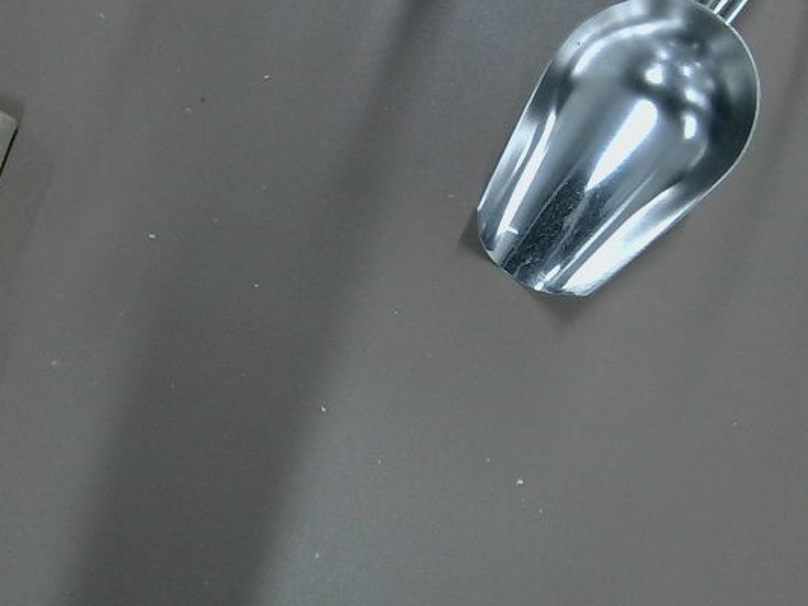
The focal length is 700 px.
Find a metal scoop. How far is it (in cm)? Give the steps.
Location: (636, 121)
Edges: (599, 13), (746, 140)
Size in the image = sqrt((746 - 599)**2 + (140 - 13)**2) = 194 px
Actual size ~ 8.8 cm
Distance = focal length * actual size / size in the image = 700 * 8.8 / 194 = 31.8 cm
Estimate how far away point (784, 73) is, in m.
0.359
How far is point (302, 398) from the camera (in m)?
0.336
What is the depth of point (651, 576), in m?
0.341
